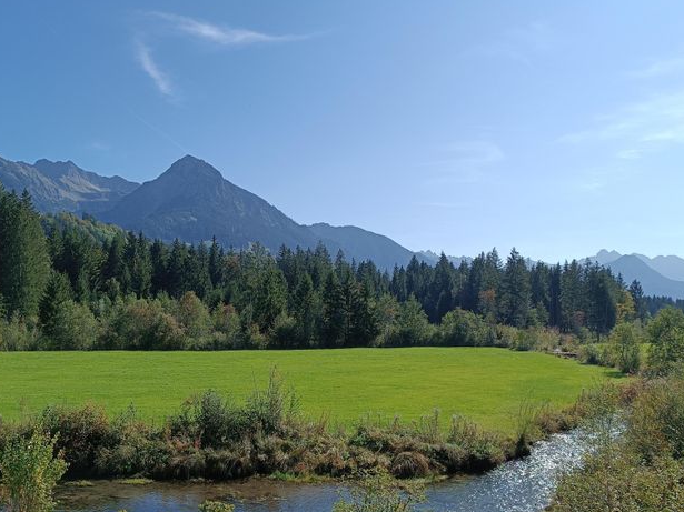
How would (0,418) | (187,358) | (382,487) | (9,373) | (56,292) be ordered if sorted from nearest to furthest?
(382,487) < (0,418) < (9,373) < (187,358) < (56,292)

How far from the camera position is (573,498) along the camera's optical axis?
18.0m

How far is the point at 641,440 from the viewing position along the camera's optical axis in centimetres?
2209

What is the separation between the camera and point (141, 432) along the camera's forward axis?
27245 millimetres

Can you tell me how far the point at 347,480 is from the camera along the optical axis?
25.6 meters

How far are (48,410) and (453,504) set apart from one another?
19.1m

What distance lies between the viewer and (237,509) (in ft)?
71.5

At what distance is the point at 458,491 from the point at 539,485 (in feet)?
12.4

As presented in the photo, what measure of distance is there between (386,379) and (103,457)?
30.8 m

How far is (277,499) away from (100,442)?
938 cm

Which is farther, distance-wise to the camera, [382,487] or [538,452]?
[538,452]

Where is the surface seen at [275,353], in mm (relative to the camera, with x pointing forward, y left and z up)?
(72330, 8542, -12557)

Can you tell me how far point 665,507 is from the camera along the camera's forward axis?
1345cm

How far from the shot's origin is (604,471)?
58.1 feet

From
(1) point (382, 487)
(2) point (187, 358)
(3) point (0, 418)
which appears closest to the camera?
(1) point (382, 487)

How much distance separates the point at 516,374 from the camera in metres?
61.1

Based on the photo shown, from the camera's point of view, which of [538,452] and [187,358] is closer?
[538,452]

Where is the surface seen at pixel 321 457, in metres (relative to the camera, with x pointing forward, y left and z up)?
(27.25, 0.98, -9.74)

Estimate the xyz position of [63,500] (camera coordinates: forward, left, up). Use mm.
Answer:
(21610, 10991, -9690)

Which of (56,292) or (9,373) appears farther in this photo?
(56,292)

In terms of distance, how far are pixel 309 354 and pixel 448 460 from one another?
4498cm

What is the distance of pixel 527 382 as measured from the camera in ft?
183

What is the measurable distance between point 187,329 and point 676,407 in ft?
212
